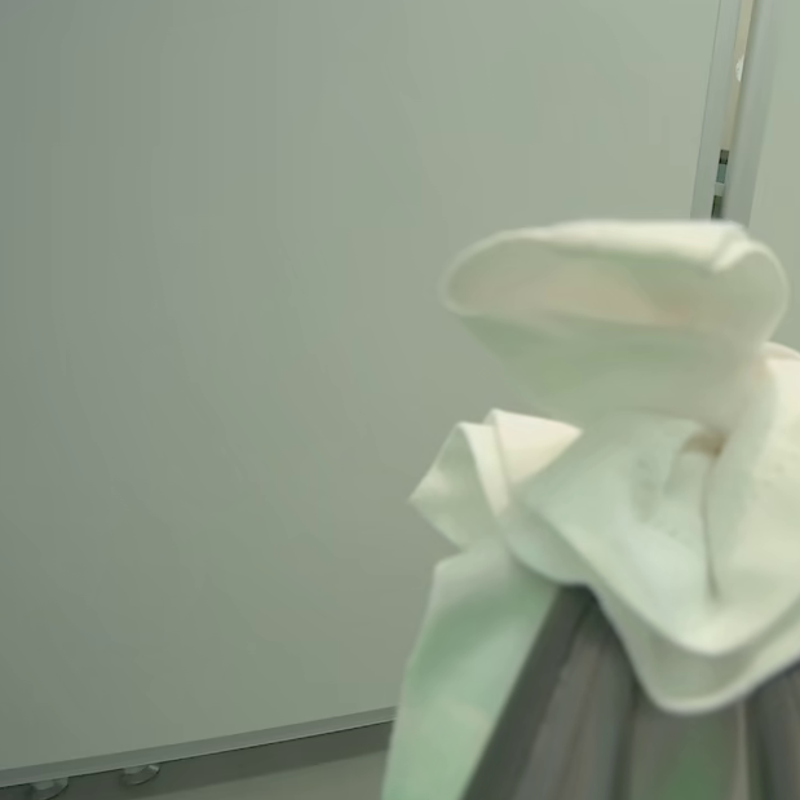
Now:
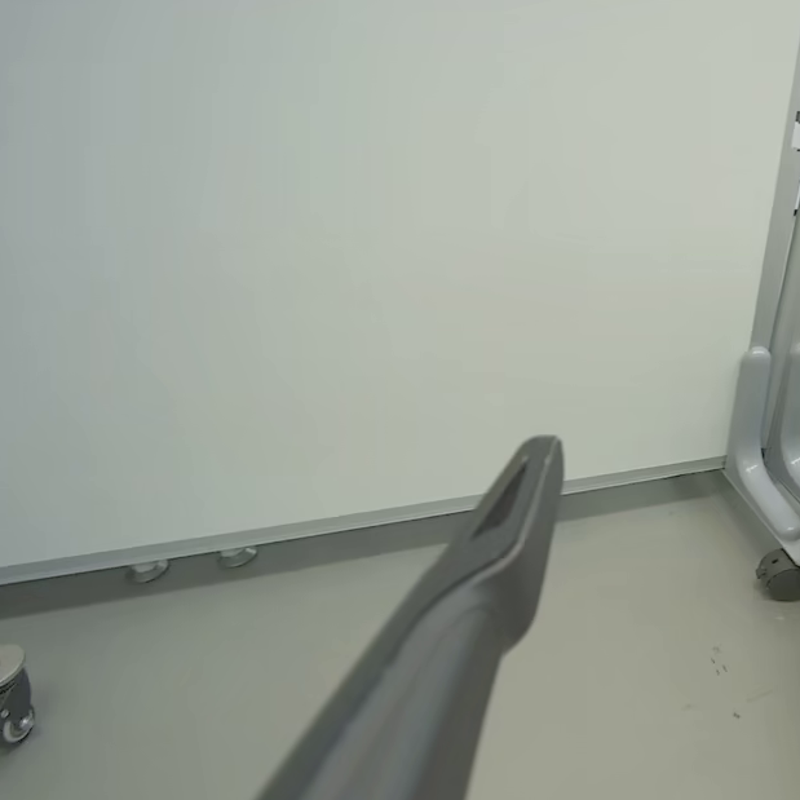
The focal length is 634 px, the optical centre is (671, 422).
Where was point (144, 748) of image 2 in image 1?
out of view
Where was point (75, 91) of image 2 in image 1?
[82, 376]
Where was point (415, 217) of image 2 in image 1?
[351, 468]
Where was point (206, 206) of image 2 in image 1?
[173, 461]
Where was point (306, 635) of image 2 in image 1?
out of view
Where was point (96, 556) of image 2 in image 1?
[5, 773]
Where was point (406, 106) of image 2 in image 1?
[353, 386]
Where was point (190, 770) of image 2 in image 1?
out of view
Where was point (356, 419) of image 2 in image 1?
[277, 638]
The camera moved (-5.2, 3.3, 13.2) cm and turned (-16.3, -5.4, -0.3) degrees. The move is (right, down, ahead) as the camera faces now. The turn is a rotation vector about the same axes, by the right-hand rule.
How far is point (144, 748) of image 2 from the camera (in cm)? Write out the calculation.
Match in image 1: out of view, so can't triangulate
Depth by eye ≈ 51.0 cm
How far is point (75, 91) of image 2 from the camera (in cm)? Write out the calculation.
Match in image 1: (82, 376)
Lens distortion: too large to triangulate
Depth by eye ≈ 41.5 cm
